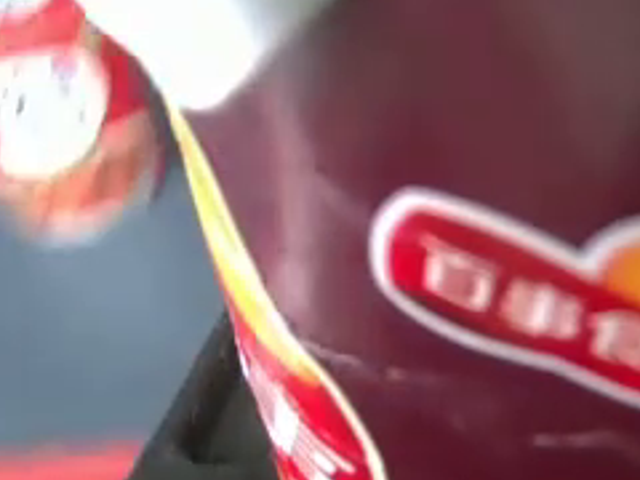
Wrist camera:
Input: depth of pixel 484,382
Output: about 4.7cm
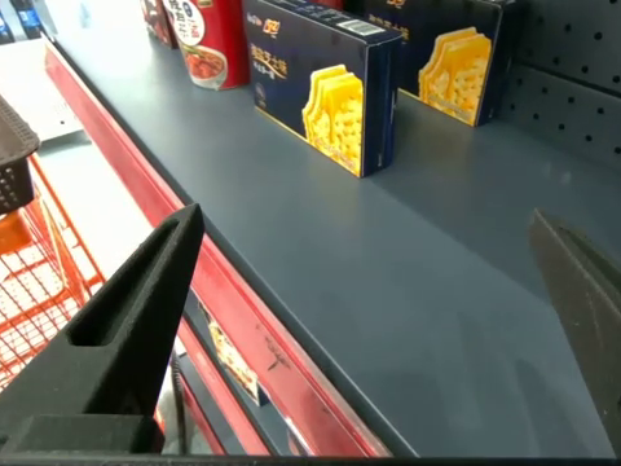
Input: depth of the grey shelf board at pixel 444,298
Output: about 25.7cm
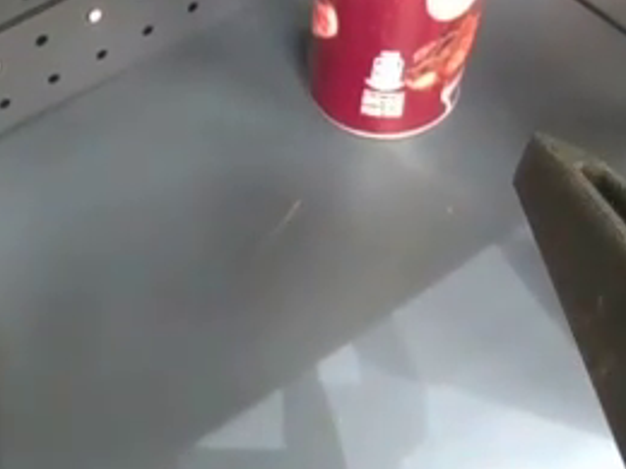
Input: depth of pixel 169,285
Output: about 30.1cm
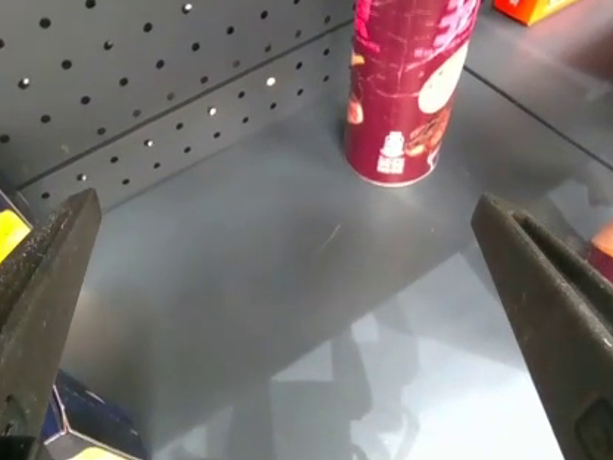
Input: depth of pixel 532,409
Output: about 26.3cm
